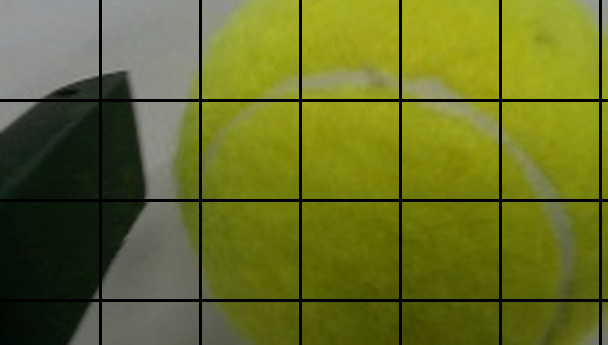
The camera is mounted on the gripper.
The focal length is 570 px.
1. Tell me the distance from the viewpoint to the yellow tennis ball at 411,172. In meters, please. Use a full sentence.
The yellow tennis ball at 411,172 lies at roughly 0.054 meters from the camera.
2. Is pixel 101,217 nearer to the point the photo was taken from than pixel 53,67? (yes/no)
Yes.
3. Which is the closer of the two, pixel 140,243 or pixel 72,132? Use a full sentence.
Between pixel 140,243 and pixel 72,132, the one more in the foreground is pixel 72,132.
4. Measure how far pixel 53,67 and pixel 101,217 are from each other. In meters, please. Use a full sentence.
As the crow flies, pixel 53,67 to pixel 101,217 is 0.048 meters.
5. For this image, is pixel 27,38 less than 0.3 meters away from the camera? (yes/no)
Yes.
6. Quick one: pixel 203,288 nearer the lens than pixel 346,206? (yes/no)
No.
